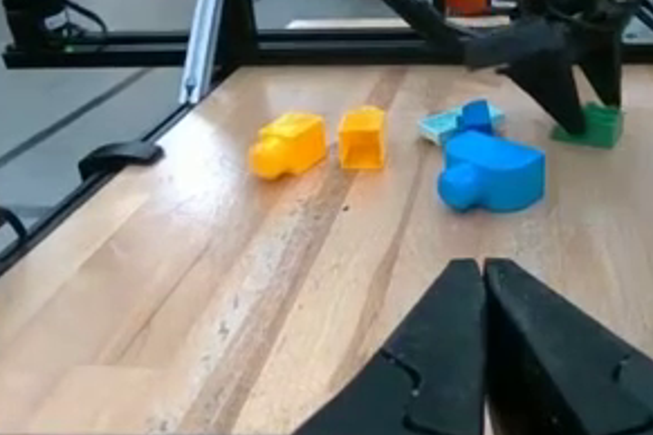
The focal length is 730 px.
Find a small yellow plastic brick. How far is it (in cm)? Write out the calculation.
Pixel: (290, 149)
Edges: (253, 148), (324, 142)
Span in pixels = √((324 - 253)² + (148 - 142)²) = 71 px
Physical span ≈ 5.4 cm
Depth = focal length × physical span / span in pixels = 730 × 5.4 / 71 = 55.5 cm
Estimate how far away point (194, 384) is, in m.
0.337
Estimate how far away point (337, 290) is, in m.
0.400
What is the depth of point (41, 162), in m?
2.622
